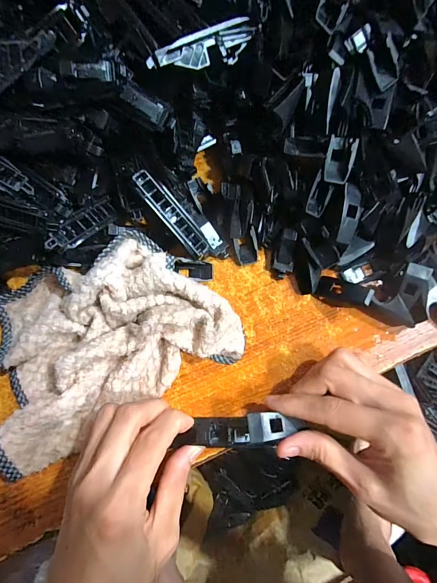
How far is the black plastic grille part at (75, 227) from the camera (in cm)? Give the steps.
Opposite edges: (46, 249), (111, 205)
Physical size ≈ 5.8 cm
Size in pixels = √((111 - 46)² + (249 - 205)²) = 78 px
Focal length ≈ 320 px
Depth = focal length · physical size / size in pixels = 320 · 5.8 / 78 = 23.8 cm
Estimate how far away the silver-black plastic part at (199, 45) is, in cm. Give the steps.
Opposite edges: (147, 67), (256, 29)
Physical size ≈ 7.4 cm
Size in pixels = √((256 - 147)² + (67 - 29)²) = 115 px
Depth = focal length · physical size / size in pixels = 320 · 7.4 / 115 = 20.6 cm
